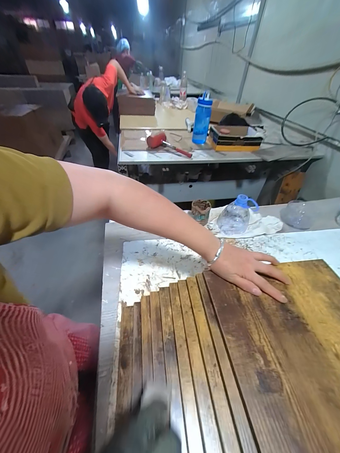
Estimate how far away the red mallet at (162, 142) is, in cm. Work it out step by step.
Edges: (146, 143), (192, 154)
Actual size ≈ 30.3 cm
Size in pixels = √((192 − 146)² + (154 − 143)²) = 47 px
Focal length ≈ 180 px
Depth = focal length × actual size / size in pixels = 180 × 30.3 / 47 = 116.0 cm
